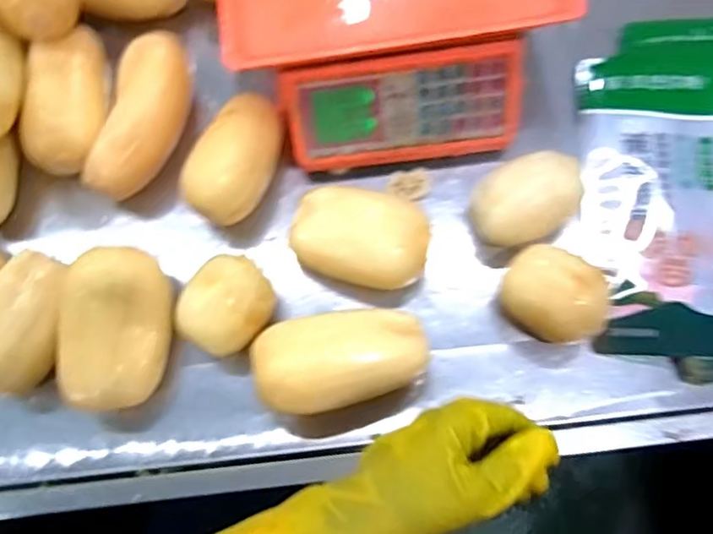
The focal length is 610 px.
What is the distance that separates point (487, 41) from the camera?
1.748 feet

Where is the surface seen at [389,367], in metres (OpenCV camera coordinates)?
(0.028, 0.083, 0.507)

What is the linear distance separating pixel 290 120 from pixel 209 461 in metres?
0.307

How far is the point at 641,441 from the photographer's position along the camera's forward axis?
500 mm

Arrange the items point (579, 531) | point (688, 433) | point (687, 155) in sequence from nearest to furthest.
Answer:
point (688, 433) < point (687, 155) < point (579, 531)

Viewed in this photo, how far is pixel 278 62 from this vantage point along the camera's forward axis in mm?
523

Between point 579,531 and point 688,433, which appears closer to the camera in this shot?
point 688,433

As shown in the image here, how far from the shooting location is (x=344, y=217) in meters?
0.536

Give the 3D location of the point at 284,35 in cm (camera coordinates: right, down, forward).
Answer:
(-6.2, -19.7, 52.5)

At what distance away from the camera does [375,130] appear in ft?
1.847

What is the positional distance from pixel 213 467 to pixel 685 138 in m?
0.515

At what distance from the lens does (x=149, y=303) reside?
0.520m

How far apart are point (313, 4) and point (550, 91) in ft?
0.831

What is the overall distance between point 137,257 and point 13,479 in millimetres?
215

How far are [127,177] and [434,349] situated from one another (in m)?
0.325

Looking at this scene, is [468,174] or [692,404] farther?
[468,174]

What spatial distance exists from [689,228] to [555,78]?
0.653ft

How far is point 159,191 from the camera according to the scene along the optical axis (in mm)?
612

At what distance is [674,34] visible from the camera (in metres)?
0.607

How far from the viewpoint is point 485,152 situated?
59.0 cm

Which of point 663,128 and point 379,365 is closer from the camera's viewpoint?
point 379,365

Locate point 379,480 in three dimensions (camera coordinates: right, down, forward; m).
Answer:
(0.013, 0.124, 0.356)

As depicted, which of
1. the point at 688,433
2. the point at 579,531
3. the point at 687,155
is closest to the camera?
the point at 688,433
